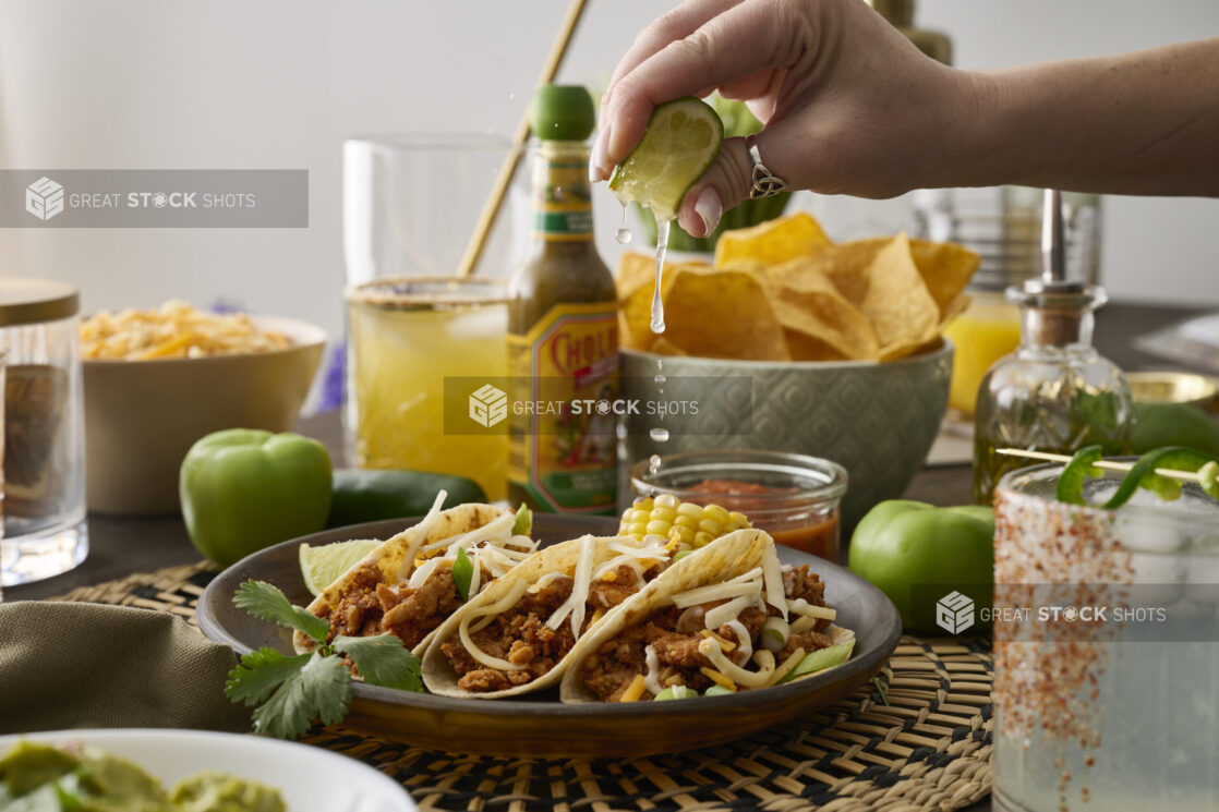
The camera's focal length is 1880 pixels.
Input: Is the woven placemat @ (767, 768) nearer the camera than the drinking glass @ (424, 295), or is it the reverse?
Output: the woven placemat
Input: Could you figure out which of the glass jar of salsa @ (757, 491) and the dark brown plate @ (545, 711) is farther away?
Output: the glass jar of salsa
Input: Not the pixel distance, the real one: how far is the dark brown plate @ (545, 711) from the white bowl of shredded cheese @ (182, 395)? No need to be exact.
Output: approximately 39 cm
Input: What's the camera depth reading for the glass cruet bottle @ (1050, 374)? No need to be exact.
Output: approximately 87 cm
Input: Along the viewing direction, how far away is the white bowl of shredded cheese @ (182, 395)? No need to be exact.
Output: approximately 93 cm
